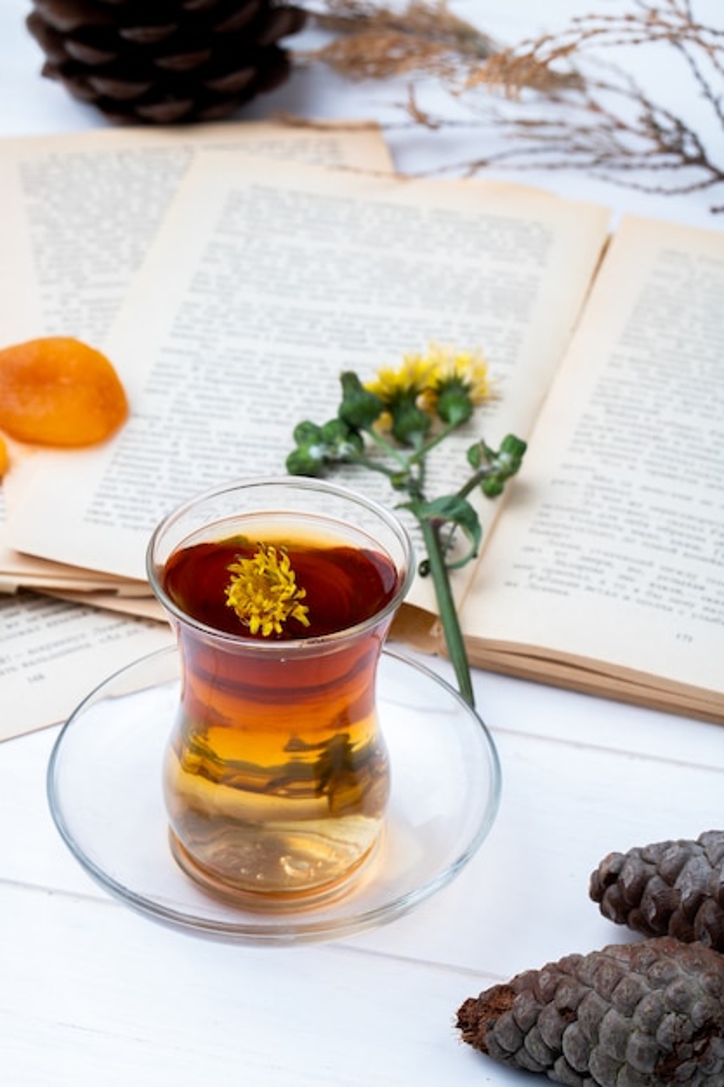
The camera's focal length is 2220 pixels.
the green leaf at (452, 518) vs the glass saucer at (138, 820) closest = the glass saucer
the glass saucer at (138, 820) length estimate = 108 mm
more distant: the glass of tea at (276, 686) or the green stem with leaves at (447, 610) = the green stem with leaves
distance from the green leaf at (452, 518) to the glass saucer at (138, 820) = 136 mm
Distance (the glass of tea at (276, 686), the green stem with leaves at (447, 610)) = 114 mm
